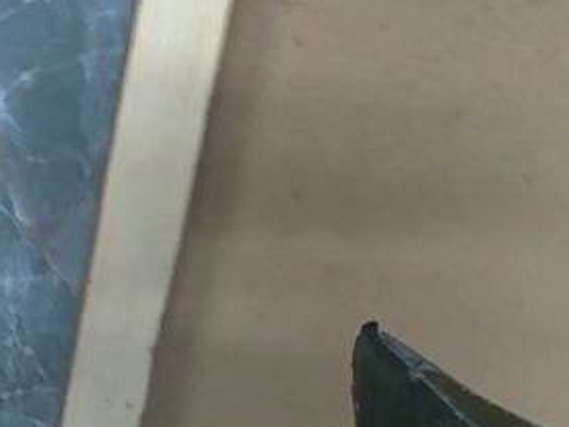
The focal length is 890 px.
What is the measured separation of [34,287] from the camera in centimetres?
17.4

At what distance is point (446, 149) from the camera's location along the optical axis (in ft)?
0.570

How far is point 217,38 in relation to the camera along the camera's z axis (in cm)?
14.9

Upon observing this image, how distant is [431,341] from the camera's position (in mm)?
186

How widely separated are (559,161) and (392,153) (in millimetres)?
33

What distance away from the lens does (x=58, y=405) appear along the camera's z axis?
183 millimetres

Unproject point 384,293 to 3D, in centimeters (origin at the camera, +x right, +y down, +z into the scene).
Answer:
(1.9, 1.6, 18.0)

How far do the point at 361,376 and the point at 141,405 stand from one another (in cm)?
4.6

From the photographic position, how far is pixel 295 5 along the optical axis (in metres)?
0.160

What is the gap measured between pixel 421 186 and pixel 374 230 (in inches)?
0.48

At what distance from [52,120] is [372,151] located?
0.060m

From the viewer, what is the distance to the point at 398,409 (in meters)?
0.120

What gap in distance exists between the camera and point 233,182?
16.7 cm

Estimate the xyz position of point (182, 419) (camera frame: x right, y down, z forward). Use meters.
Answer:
(-0.021, 0.042, 0.180)

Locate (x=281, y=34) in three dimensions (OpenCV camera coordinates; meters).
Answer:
(-0.001, -0.032, 0.161)

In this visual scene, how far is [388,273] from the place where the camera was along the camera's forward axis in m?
0.179
